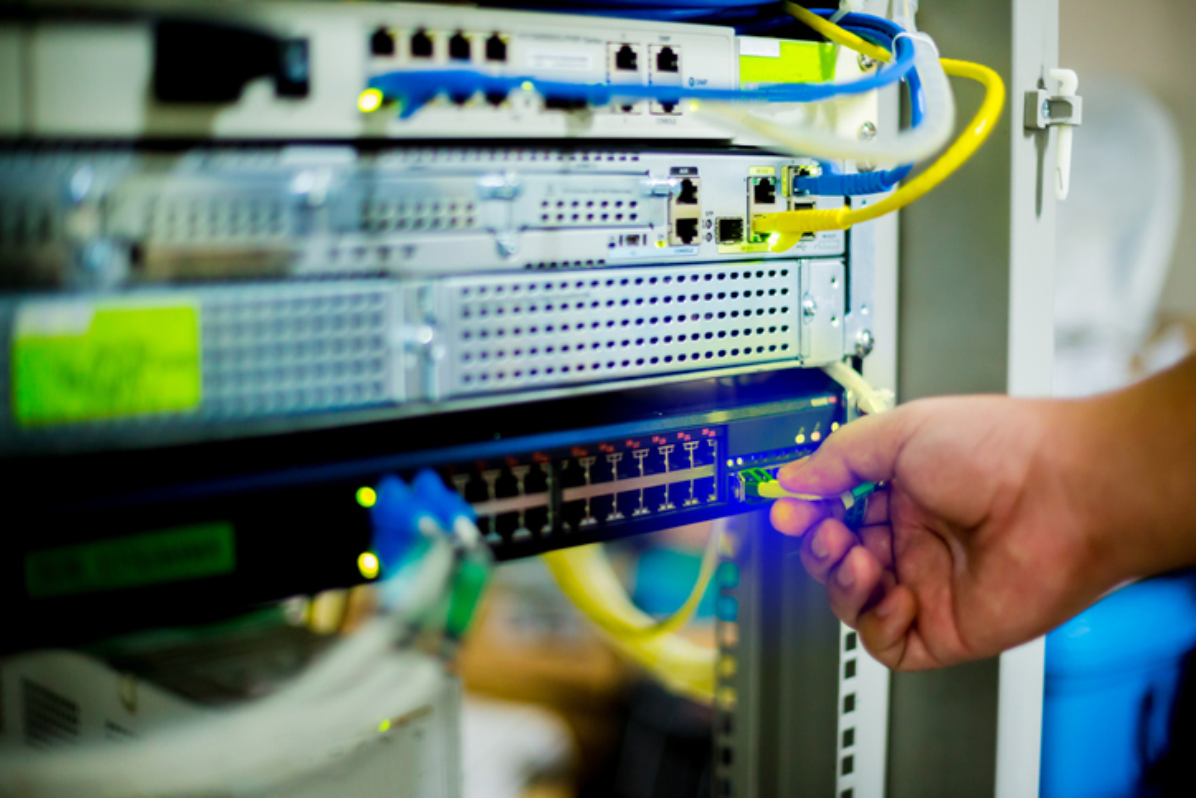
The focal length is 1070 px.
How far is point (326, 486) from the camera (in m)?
0.38
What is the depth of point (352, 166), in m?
0.38
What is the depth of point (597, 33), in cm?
42.0
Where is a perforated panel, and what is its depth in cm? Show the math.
Pixel: (616, 324)
Edge pixels: (451, 337), (798, 304)
Size in the image = sqrt((798 - 451)^2 + (337 - 304)^2) = 349 px
Actual size: about 14.0 cm
Depth = focal length * actual size / size in the image = 1070 * 14.0 / 349 = 42.9 cm
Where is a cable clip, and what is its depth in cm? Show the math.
Pixel: (1058, 118)
Edge pixels: (1054, 70), (1063, 199)
Size in the image = sqrt((1063 - 1054)^2 + (199 - 70)^2) = 129 px
Actual size: about 6.0 cm
Depth = focal length * actual size / size in the image = 1070 * 6.0 / 129 = 49.8 cm
